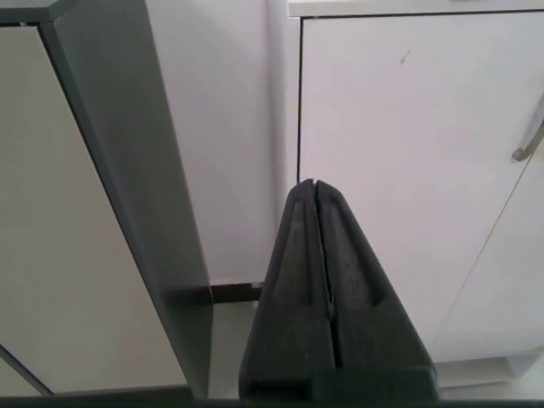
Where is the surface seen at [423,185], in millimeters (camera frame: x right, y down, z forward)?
(168, -21, 403)

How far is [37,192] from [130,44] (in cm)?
20.0

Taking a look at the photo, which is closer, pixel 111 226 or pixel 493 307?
pixel 111 226

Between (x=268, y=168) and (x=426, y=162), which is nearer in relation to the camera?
(x=426, y=162)

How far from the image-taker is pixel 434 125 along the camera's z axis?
0.358 meters

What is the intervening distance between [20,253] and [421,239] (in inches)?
18.46

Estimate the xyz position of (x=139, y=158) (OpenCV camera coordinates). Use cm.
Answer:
(-15.7, -5.4, 44.4)

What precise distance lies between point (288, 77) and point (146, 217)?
25.1 centimetres

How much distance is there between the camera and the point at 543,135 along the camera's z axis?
35.8 cm

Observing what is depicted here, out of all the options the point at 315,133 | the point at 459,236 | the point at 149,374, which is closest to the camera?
the point at 315,133

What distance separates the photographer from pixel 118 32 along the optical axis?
1.314ft

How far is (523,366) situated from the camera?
732 millimetres

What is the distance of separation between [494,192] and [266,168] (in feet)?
1.241

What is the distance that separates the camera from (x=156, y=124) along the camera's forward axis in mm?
521

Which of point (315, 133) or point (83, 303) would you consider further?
point (83, 303)

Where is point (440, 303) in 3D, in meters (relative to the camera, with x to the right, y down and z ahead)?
(0.256, 0.151, 0.548)

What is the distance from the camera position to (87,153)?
1.133 feet

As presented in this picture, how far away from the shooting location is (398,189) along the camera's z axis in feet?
1.324

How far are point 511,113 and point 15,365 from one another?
0.738 metres

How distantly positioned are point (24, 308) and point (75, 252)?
0.138 m

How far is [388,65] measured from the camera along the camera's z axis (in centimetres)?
31.5

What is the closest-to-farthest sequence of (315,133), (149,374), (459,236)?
(315,133) → (459,236) → (149,374)

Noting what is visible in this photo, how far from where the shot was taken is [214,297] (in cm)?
91.5
